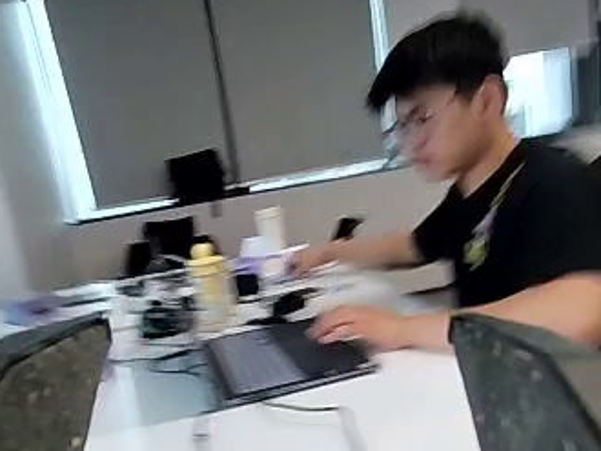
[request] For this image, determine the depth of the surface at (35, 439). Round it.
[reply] 7 cm
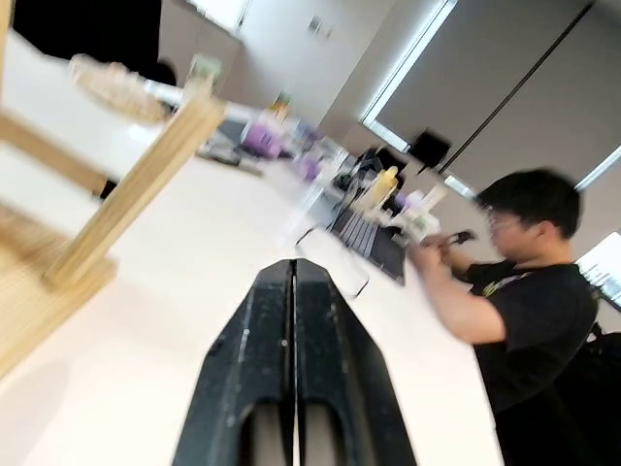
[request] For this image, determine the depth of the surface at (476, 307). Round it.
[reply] 71 cm
